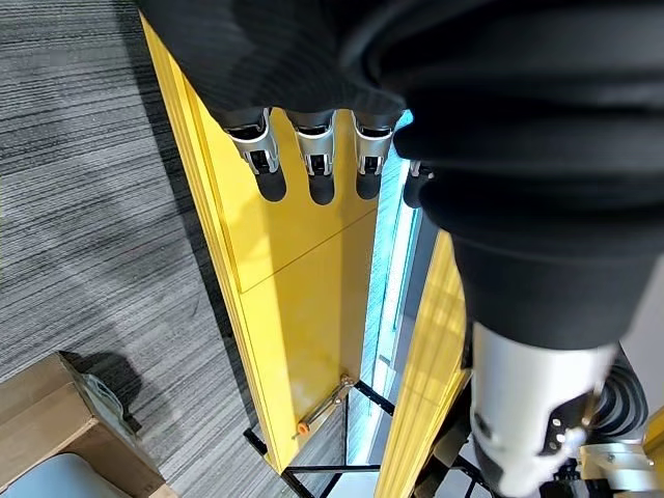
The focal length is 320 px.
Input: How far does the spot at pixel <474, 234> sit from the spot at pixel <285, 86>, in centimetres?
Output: About 5.6 cm.
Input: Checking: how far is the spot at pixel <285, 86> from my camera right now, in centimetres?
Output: About 7.8 cm.
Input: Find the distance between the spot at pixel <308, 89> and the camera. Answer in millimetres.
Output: About 78 mm.
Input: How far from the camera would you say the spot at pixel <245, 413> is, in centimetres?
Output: About 118.8 cm.
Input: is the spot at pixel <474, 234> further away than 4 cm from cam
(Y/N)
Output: Y.
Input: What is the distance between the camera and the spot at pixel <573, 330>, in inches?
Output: About 2.5 in.
